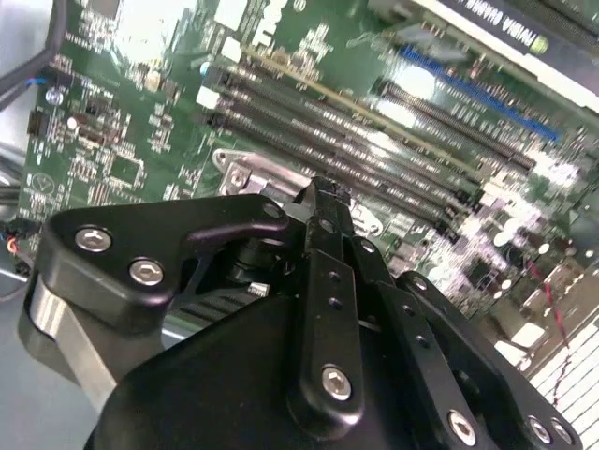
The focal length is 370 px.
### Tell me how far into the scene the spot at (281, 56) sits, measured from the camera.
17.6 cm.

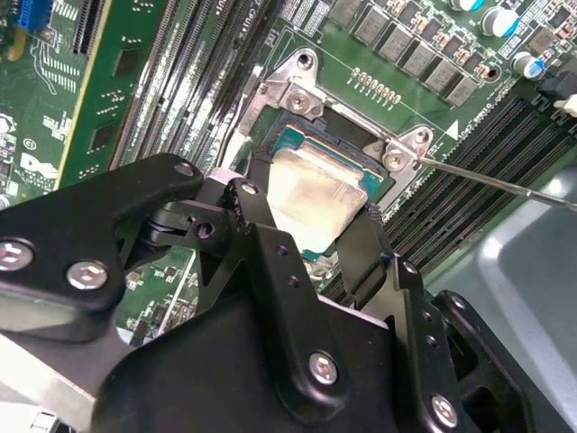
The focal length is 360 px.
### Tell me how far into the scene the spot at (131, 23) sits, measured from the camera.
10.3 cm.

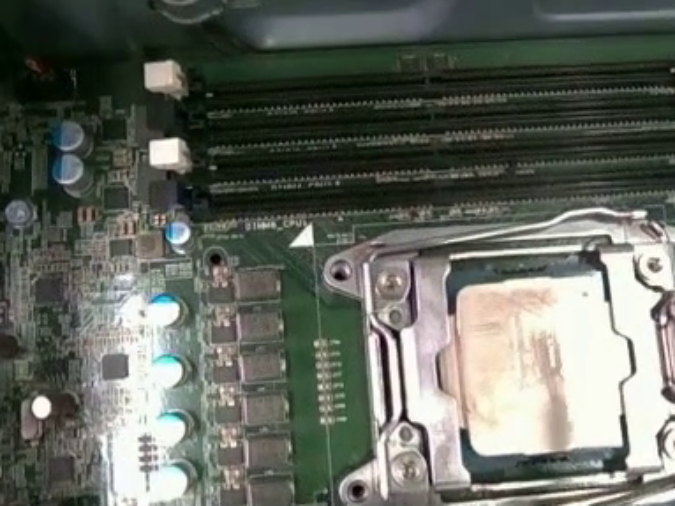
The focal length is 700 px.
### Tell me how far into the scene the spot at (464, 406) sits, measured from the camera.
17.1 cm.

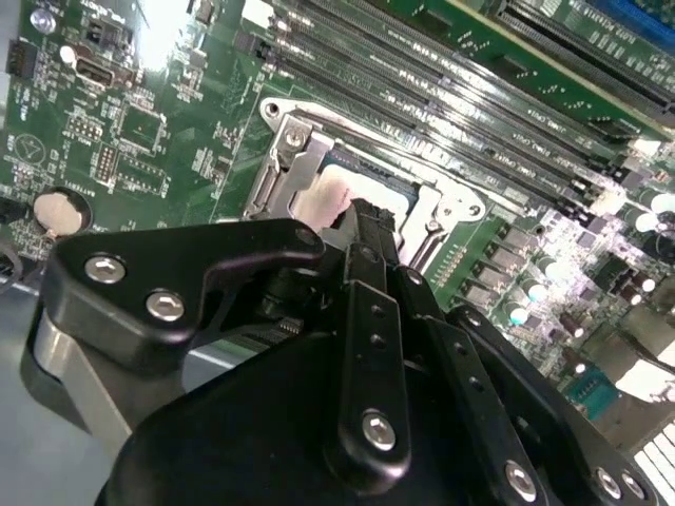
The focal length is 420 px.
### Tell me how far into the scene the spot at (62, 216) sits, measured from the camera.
17.7 cm.

